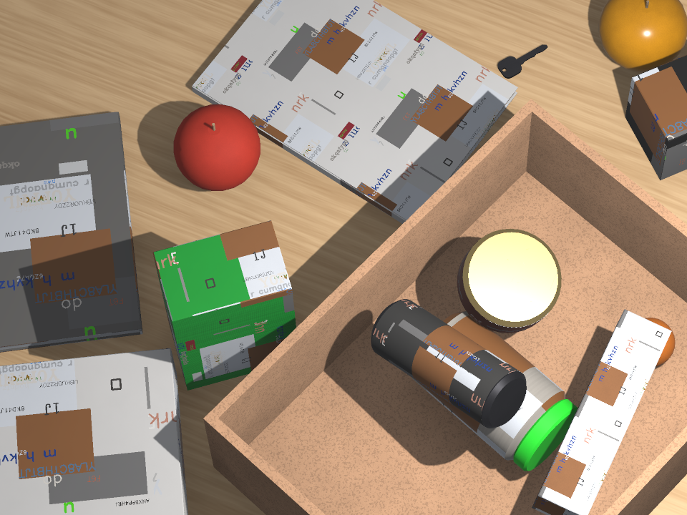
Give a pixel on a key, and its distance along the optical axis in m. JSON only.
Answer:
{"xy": [515, 64], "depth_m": 2.322}

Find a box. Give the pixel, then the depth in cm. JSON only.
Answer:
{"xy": [602, 417], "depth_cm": 208.3}

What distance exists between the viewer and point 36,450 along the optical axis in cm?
211.9

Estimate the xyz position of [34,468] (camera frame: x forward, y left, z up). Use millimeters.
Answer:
(2112, 258, -176)

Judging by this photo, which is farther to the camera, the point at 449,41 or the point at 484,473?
the point at 449,41

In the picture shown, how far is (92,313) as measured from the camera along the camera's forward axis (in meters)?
2.221

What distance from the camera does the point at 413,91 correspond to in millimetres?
2304

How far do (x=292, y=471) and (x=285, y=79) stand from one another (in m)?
0.374

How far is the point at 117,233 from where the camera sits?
225.1 cm

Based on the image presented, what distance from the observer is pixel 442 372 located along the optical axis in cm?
206.1

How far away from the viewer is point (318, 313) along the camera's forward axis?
2099 mm

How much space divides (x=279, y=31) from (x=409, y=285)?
279mm

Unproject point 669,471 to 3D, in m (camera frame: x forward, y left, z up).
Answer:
(2.080, -0.268, -0.176)

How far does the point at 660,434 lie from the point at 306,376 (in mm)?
308

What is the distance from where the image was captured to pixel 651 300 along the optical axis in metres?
2.223

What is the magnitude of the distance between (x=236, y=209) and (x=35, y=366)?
0.810 ft

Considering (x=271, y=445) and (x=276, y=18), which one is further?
(x=276, y=18)

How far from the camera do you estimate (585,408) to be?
6.839ft
